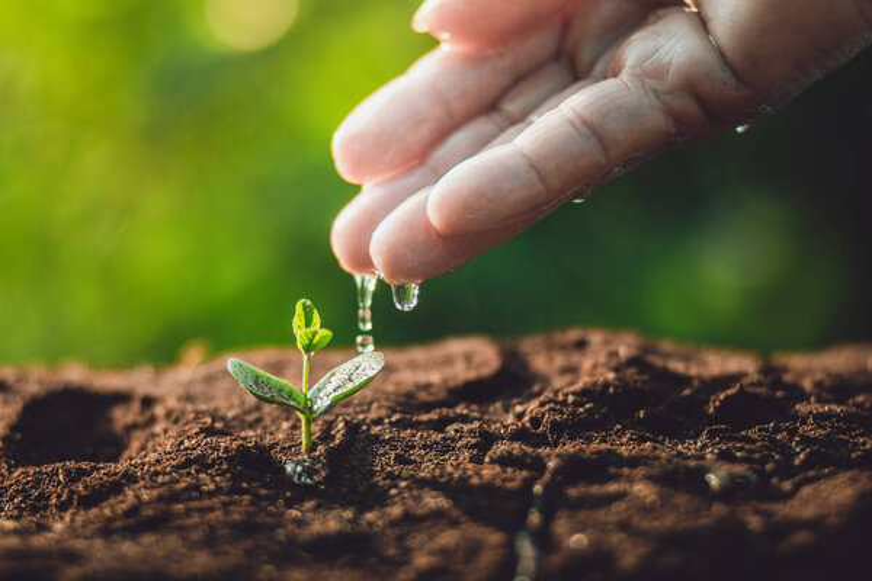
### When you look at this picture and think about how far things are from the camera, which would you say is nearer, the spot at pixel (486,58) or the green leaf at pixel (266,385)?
green leaf at pixel (266,385)

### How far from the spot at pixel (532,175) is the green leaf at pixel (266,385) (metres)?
0.074

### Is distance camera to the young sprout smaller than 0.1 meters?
No

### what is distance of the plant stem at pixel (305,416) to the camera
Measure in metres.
0.226

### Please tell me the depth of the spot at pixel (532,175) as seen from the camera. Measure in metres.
0.230

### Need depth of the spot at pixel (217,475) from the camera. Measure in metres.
0.217

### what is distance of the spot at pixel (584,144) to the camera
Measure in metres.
0.234

